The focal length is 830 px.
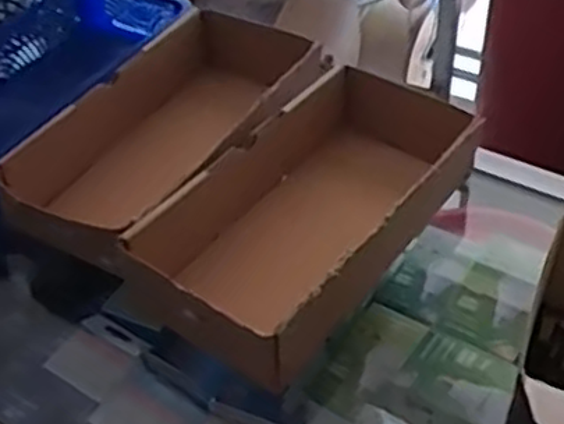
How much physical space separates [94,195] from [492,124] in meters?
1.032

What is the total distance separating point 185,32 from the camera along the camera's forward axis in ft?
2.263

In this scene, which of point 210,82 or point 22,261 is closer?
point 22,261

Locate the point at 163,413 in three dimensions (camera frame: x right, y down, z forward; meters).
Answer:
(-0.085, 0.146, 0.606)

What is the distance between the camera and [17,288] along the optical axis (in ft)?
2.241

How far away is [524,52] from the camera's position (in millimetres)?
1450

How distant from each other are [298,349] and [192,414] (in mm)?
171

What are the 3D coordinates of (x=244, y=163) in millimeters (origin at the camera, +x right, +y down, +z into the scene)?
(-25, -33, 569)

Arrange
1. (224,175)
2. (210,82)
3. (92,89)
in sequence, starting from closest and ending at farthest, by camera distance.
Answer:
1. (224,175)
2. (92,89)
3. (210,82)

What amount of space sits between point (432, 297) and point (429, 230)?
75mm

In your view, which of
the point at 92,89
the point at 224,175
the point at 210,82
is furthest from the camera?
the point at 210,82

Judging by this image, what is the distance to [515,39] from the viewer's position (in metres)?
1.446

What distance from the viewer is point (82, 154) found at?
2.039 feet

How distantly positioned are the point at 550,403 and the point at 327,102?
1.060 feet

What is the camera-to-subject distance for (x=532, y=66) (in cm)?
145.7

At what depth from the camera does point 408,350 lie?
0.588 m

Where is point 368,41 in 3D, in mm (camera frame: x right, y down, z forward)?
(218, -429, 2079)

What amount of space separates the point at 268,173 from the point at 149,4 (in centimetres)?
26.7

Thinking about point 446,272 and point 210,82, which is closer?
point 446,272

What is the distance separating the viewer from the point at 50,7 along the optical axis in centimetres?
76.3

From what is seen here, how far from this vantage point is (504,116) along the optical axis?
1513 millimetres

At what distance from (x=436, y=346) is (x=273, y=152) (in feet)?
0.584
